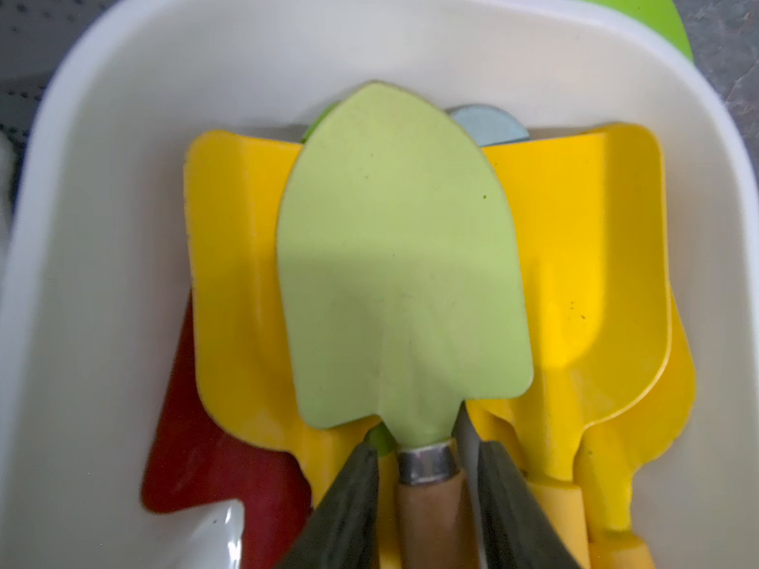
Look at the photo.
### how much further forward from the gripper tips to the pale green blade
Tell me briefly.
1.8 cm in the pointing direction.

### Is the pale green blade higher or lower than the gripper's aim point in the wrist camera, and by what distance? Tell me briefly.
You need 4.4 cm up.

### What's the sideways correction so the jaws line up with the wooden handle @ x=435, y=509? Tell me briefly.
Estimate: 0.3 cm right.

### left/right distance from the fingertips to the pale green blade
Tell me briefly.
Estimate: 0.5 cm left.

